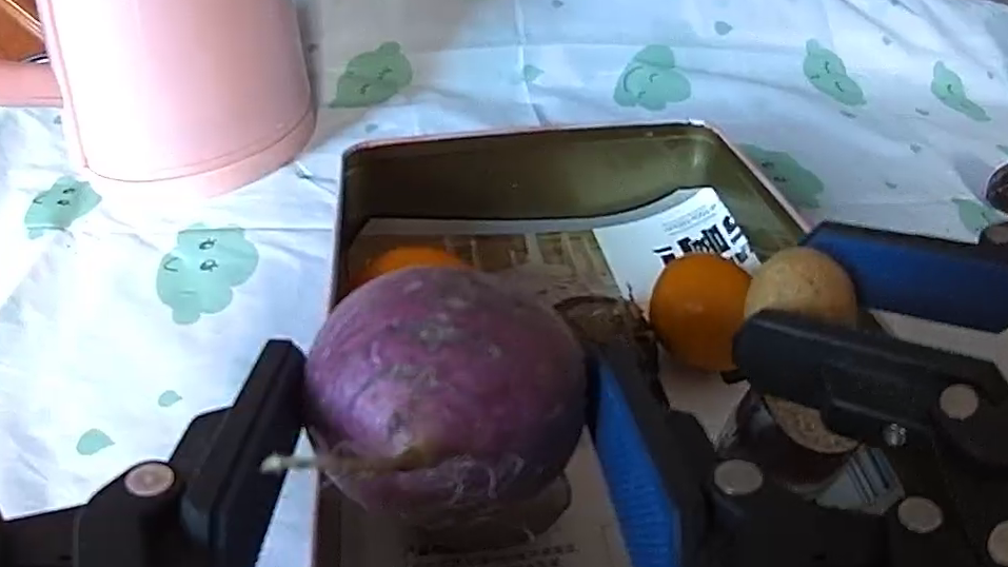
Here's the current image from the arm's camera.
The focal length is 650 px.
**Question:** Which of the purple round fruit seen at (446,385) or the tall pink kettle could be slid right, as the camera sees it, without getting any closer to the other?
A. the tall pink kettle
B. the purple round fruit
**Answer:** B

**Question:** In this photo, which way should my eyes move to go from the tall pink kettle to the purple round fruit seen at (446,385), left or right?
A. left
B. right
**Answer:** B

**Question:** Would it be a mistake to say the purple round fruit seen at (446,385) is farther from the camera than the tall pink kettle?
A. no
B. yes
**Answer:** B

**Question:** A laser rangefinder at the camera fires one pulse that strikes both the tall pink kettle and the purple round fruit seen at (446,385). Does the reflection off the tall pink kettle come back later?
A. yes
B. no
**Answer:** A

